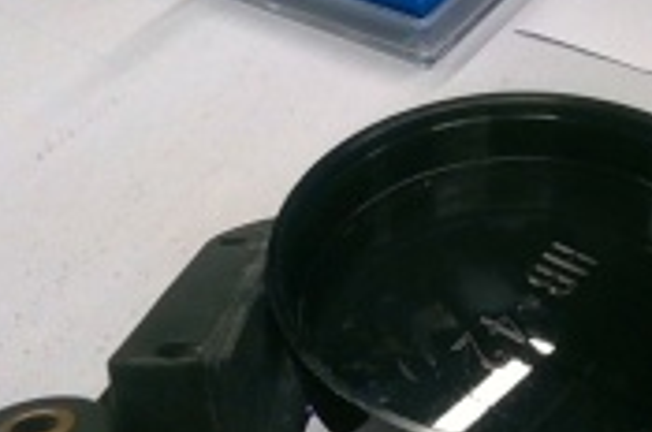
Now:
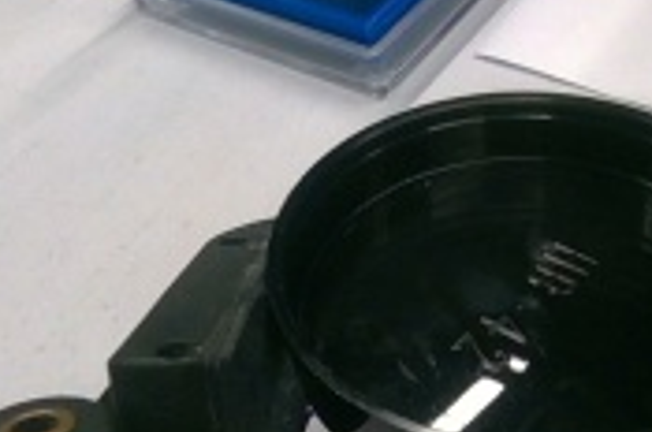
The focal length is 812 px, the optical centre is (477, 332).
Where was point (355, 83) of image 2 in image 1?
[406, 53]
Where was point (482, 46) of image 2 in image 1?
[523, 22]
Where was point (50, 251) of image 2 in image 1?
[126, 192]
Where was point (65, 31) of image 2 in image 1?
[140, 3]
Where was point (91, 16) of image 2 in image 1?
out of view
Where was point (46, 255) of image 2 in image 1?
[123, 195]
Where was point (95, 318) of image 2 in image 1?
[166, 249]
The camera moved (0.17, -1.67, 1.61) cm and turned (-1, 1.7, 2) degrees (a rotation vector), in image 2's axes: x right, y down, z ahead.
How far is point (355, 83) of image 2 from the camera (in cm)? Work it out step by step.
Same point in image 1: (406, 53)
Lens distortion: small
With the camera's turn undone = (406, 53) rotated by (1, -1.7, -2) degrees = (371, 39)
Disparity in y = 39 - 83 = -44 px
Pixels from centre = 39 - 332 = -293 px
Depth = (focal length · move down - pixels from centre · move ahead) / disparity = (812 · (-1.67) - (-293) · 1.61) / (-44) = (-1356.04 - (-471.73)) / (-44) = -884.31 / (-44) = 20.1 cm
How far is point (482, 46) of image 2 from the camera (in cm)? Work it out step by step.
Same point in image 1: (523, 22)
Lens distortion: small
With the camera's turn undone = (523, 22) rotated by (1, -1.7, -2) degrees = (488, 5)
Disparity in y = 5 - 46 = -41 px
Pixels from centre = 5 - 332 = -327 px
Depth = (focal length · move down - pixels from centre · move ahead) / disparity = (812 · (-1.67) - (-327) · 1.61) / (-41) = (-1356.04 - (-526.47)) / (-41) = -829.57 / (-41) = 20.2 cm
